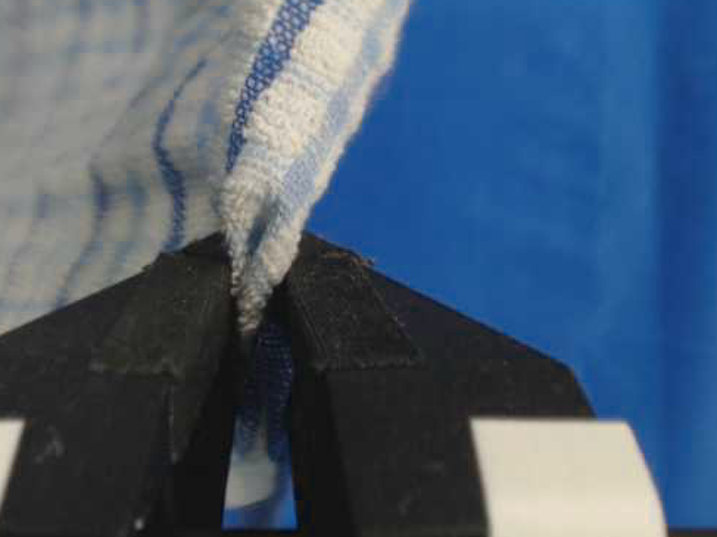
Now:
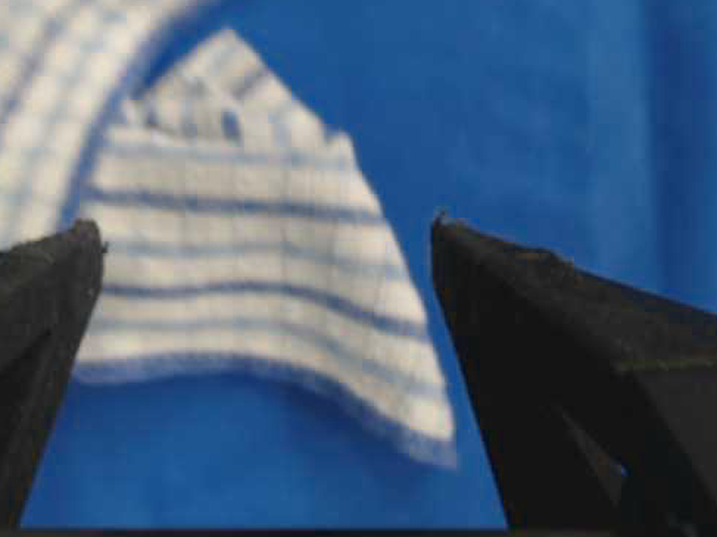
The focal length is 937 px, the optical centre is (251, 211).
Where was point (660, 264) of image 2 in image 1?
[662, 326]
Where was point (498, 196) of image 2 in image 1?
[517, 260]
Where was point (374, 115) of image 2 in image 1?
[405, 182]
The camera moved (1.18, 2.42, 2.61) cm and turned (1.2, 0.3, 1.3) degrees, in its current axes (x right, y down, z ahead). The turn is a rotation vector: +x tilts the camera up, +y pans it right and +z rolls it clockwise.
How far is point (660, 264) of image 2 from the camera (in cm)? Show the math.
Match in image 1: (662, 326)
Lens distortion: small
Corrected for the turn = (662, 326) rotated by (-1.2, -0.3, -1.3) degrees = (660, 336)
Disparity in y = 336 - 264 = 72 px
Pixels from centre = 336 - 211 = 125 px
Depth = (focal length * move down - pixels from centre * move ahead) / disparity = (937 * 2.42 - 125 * 2.61) / 72 = (2267.54 - 326.25) / 72 = 1941.29 / 72 = 27.0 cm
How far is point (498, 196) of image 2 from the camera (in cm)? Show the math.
Match in image 1: (517, 260)
Lens distortion: small
Corrected for the turn = (517, 260) rotated by (-1.2, -0.3, -1.3) degrees = (513, 274)
Disparity in y = 274 - 196 = 78 px
Pixels from centre = 274 - 211 = 63 px
Depth = (focal length * move down - pixels from centre * move ahead) / disparity = (937 * 2.42 - 63 * 2.61) / 78 = (2267.54 - 164.43) / 78 = 2103.11 / 78 = 27.0 cm
